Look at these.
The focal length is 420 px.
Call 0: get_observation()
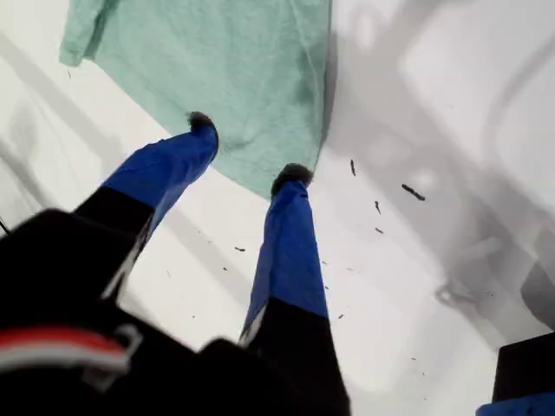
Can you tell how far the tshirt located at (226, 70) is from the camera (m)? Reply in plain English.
The camera is 0.282 m from the tshirt located at (226, 70).
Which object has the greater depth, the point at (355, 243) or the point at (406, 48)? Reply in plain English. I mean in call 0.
It would be the point at (355, 243).
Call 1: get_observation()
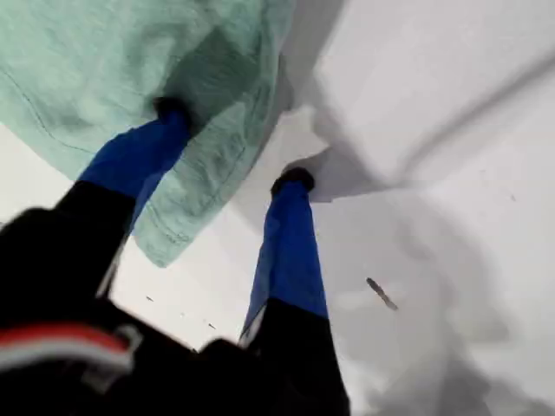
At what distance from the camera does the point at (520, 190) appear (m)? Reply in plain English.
The camera is 0.125 m from the point at (520, 190).
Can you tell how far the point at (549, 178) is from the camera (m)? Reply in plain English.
Looks like 0.120 m.
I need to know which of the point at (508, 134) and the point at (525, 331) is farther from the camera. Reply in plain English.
The point at (525, 331) is farther.
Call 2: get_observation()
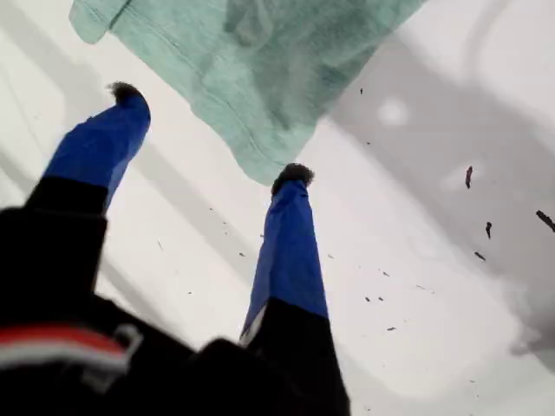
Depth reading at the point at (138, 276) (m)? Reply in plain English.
About 0.380 m from the camera.
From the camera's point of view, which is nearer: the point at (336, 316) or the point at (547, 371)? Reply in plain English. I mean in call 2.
The point at (547, 371) is closer.
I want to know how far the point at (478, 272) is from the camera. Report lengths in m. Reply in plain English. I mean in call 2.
About 0.217 m from the camera.
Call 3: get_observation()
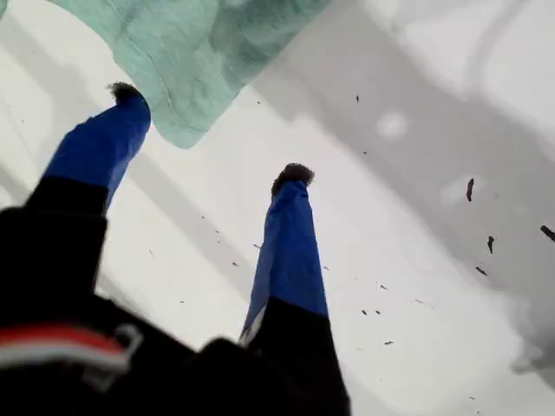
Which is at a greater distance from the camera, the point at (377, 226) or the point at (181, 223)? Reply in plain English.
the point at (181, 223)
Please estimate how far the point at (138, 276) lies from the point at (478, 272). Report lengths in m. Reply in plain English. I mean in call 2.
My estimate is 0.279 m.
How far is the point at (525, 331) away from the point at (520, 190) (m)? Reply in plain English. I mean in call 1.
The distance is about 0.062 m.
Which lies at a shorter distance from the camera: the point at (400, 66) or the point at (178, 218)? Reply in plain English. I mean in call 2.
Pretty sure it's the point at (400, 66).
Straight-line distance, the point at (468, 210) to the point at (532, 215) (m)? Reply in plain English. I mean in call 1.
Around 0.017 m, point to point.
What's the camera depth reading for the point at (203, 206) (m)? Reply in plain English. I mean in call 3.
0.274 m, roughly.
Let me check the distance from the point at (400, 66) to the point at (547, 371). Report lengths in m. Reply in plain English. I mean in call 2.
roughly 0.183 m
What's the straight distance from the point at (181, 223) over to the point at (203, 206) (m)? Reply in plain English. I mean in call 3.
Just about 0.030 m.
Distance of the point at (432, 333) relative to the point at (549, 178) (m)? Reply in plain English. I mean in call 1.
I'd say 0.079 m.
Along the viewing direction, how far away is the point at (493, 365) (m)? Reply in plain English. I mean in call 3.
It's about 0.233 m away.
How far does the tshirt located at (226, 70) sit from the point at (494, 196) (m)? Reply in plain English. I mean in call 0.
Best guess: 0.179 m.
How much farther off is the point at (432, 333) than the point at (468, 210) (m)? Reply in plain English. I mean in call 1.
By about 0.037 m.
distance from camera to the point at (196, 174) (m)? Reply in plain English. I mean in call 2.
It's roughly 0.277 m from the lens.
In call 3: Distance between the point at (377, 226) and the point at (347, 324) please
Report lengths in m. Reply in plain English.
0.081 m or so.
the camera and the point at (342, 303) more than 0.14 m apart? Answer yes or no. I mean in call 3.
Yes
